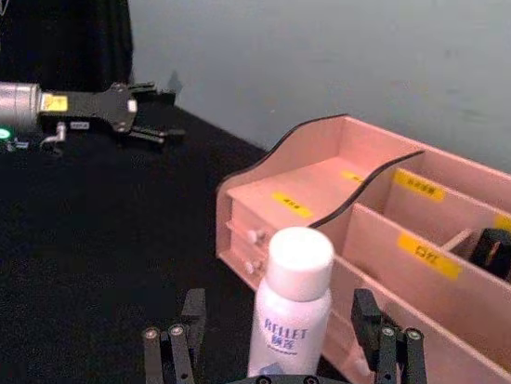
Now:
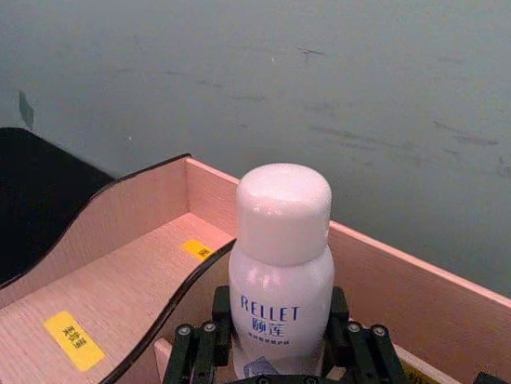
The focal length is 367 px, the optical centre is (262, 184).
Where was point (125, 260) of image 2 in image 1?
[305, 175]
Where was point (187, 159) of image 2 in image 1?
[345, 117]
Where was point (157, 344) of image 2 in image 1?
[356, 204]
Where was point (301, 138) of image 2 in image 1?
[427, 112]
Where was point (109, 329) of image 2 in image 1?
[310, 203]
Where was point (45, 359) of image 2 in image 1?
[279, 210]
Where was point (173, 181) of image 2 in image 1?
[334, 131]
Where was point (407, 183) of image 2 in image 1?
[508, 147]
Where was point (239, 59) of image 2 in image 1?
[386, 53]
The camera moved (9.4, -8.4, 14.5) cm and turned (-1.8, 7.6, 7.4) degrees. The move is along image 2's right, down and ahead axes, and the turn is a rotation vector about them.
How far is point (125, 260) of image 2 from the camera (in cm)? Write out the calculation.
Same point in image 1: (305, 175)
Lens distortion: small
Corrected for the turn = (305, 175) rotated by (1.8, -7.6, -7.4) degrees = (254, 161)
Disparity in x = 254 - 125 = 129 px
Pixels from centre = 254 - 262 = -8 px
Depth = (focal length * move right - pixels from centre * move ahead) / disparity = (367 * 9.4 - (-8) * 14.5) / 129 = (3449.8 - (-116)) / 129 = 3565.8 / 129 = 27.6 cm
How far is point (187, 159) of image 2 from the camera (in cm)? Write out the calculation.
Same point in image 1: (345, 117)
Lens distortion: small
Corrected for the turn = (345, 117) rotated by (1.8, -7.6, -7.4) degrees = (286, 100)
Disparity in x = 286 - 187 = 99 px
Pixels from centre = 286 - 262 = 24 px
Depth = (focal length * move right - pixels from centre * move ahead) / disparity = (367 * 9.4 - 24 * 14.5) / 99 = (3449.8 - 348) / 99 = 3101.8 / 99 = 31.3 cm
